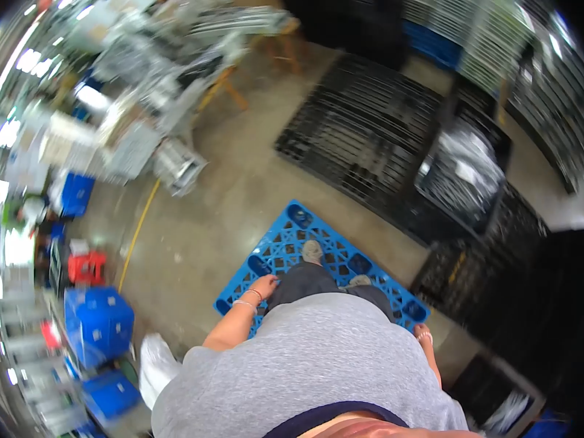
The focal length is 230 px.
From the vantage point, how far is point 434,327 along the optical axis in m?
1.17

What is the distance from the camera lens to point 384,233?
132.9 cm

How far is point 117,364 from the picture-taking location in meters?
1.72

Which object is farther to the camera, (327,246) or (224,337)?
(327,246)

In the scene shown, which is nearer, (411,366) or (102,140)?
(411,366)

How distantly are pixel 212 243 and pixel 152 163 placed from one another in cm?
82.4

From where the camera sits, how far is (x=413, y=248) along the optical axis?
1.23 metres

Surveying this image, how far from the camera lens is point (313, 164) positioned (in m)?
1.44

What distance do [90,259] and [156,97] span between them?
2.51m

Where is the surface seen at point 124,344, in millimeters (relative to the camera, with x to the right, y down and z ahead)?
(-1985, 1476, 1801)

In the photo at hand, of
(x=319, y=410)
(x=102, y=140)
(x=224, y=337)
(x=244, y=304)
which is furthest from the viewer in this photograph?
(x=102, y=140)

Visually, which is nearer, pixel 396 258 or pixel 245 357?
pixel 245 357

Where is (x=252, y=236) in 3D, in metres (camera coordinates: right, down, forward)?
(-0.298, 0.131, 1.700)

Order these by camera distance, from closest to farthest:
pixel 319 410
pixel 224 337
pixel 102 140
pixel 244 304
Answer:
pixel 319 410, pixel 224 337, pixel 244 304, pixel 102 140

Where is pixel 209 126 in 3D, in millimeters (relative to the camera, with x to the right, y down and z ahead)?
(-692, -800, 1719)

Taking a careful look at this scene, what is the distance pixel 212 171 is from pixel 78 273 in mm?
2220

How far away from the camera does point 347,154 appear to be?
1.39m

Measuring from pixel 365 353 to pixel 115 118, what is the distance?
175.4 centimetres

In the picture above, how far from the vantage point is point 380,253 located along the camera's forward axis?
133.8 centimetres

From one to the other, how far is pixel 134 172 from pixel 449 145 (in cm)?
196.2

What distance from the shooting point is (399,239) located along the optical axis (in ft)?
4.15

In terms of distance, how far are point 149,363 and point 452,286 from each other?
2.39 meters

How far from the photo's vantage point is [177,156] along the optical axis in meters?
1.40
